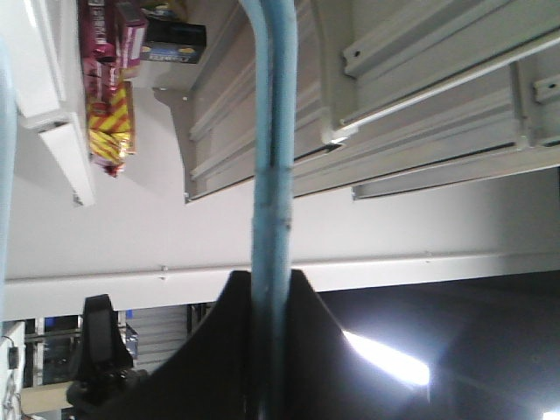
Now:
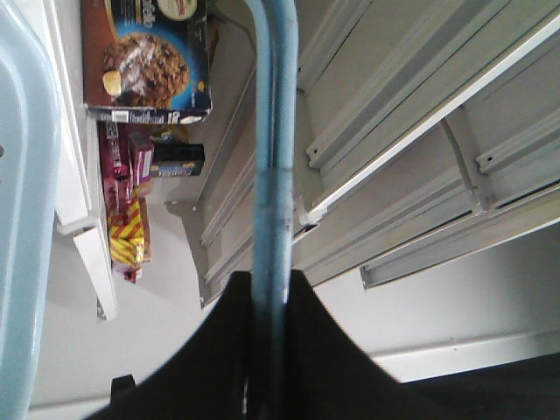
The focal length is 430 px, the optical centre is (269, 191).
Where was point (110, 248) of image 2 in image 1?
[89, 141]
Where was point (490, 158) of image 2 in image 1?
[553, 85]
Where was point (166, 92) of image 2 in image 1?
out of view
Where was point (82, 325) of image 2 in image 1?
[58, 209]
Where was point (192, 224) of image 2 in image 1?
[181, 115]
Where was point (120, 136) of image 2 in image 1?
[105, 6]
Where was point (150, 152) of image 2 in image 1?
[141, 29]
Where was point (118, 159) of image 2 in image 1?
[102, 35]
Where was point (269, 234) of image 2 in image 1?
moved
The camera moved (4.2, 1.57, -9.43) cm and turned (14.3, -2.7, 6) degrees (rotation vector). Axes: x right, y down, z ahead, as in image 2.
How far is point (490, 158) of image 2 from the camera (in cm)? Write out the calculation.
Match in image 1: (553, 85)
Lens distortion: small
Corrected for the turn = (553, 85) rotated by (-14.3, 2.7, -6) degrees = (564, 163)
Parallax in x = 564 - 490 = 74 px
Pixels from centre = 564 - 269 = 295 px
Depth = (focal length * move right - pixels from centre * move ahead) / parallax = (430 * 4.2 - 295 * (-9.43)) / 74 = (1806 - (-2781.85)) / 74 = 4587.85 / 74 = 62.0 cm
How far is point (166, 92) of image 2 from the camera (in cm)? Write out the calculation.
Match in image 1: out of view, so can't triangulate
Estimated depth ~ 43.9 cm
